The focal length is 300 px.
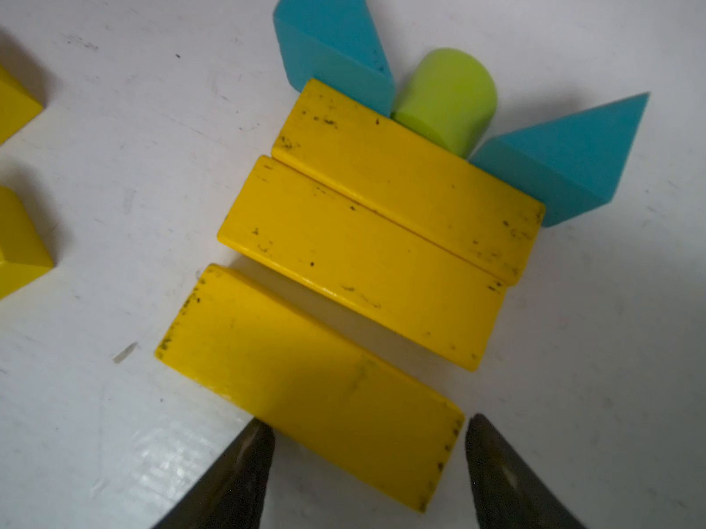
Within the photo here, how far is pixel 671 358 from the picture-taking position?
10.9 cm

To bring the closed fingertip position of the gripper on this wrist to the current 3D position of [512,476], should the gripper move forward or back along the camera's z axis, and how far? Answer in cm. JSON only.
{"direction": "back", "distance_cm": 2.8}

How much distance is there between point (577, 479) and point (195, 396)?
136mm

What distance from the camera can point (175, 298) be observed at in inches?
4.10

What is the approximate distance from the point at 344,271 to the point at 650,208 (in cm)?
13.0

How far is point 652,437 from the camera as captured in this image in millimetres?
105

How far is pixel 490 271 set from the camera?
0.095 m

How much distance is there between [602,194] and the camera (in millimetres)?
84

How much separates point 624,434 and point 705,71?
0.509 feet

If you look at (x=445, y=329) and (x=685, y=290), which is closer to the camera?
(x=445, y=329)

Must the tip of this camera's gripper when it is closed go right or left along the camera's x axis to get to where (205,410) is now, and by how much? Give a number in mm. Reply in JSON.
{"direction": "left", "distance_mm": 54}

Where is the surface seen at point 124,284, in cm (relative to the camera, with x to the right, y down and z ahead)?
(-7.6, 0.6, 10.4)

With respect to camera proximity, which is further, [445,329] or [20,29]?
[20,29]

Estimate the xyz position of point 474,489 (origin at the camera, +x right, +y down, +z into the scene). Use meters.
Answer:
(0.037, 0.063, 0.088)

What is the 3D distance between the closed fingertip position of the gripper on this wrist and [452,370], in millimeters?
34

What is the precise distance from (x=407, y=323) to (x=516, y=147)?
0.060 m

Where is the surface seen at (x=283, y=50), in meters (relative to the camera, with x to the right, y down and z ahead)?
(-0.022, -0.065, 0.097)

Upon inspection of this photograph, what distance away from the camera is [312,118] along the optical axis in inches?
3.84

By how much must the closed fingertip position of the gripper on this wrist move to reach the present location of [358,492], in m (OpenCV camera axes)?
(-0.004, 0.021, 0.004)

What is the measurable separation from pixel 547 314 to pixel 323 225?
0.293 feet

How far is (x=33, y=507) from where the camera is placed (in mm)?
96

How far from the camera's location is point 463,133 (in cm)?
10.2

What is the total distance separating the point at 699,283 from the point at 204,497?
0.184 meters

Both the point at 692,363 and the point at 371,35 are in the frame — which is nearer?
the point at 371,35

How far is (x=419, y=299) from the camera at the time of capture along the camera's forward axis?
0.093 metres
